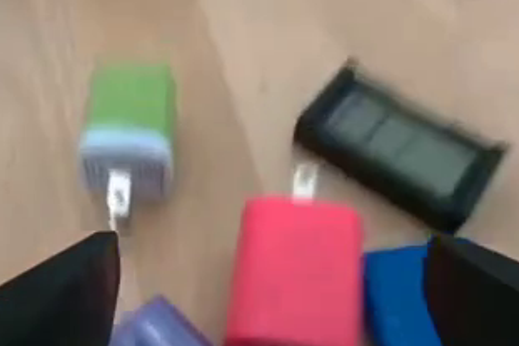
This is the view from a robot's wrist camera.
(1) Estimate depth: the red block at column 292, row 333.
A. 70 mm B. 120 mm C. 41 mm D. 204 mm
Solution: B.
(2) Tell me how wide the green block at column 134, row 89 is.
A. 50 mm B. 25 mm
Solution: B.
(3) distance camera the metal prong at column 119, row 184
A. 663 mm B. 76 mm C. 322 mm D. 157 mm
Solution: D.
